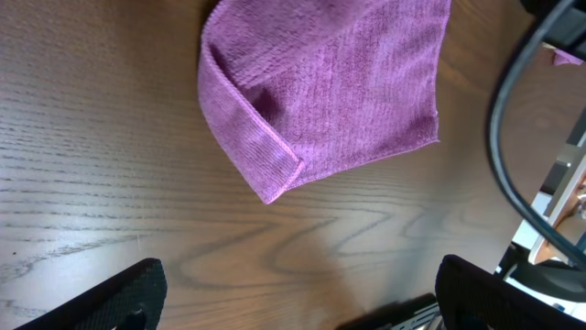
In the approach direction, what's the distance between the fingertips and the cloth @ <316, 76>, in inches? Approximately 7.2 inches
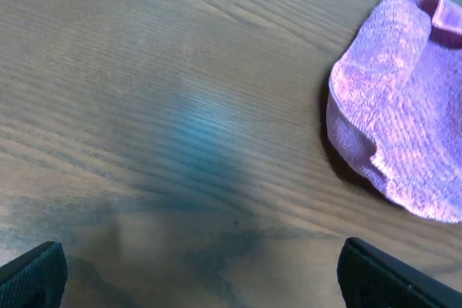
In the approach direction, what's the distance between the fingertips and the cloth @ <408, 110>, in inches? Approximately 7.8 inches
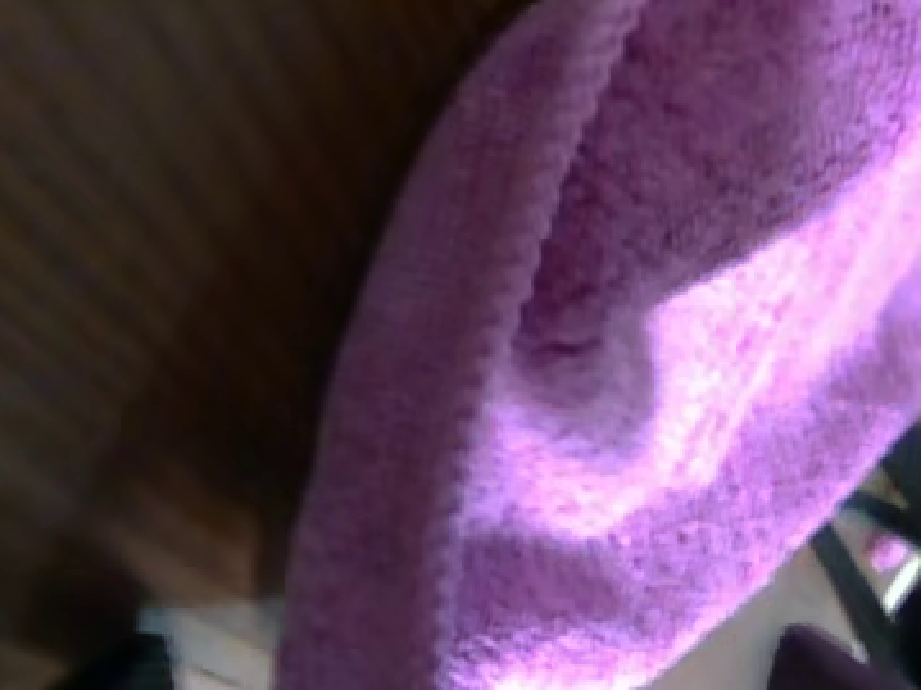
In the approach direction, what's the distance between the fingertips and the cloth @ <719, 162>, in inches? Approximately 0.9 inches
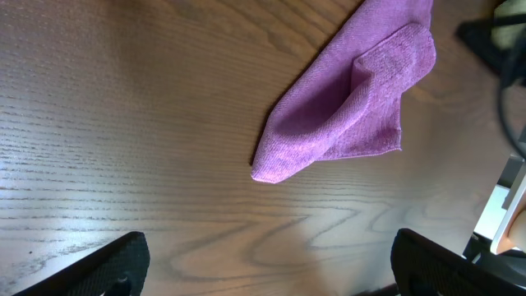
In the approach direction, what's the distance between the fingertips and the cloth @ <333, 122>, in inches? Approximately 7.9 inches
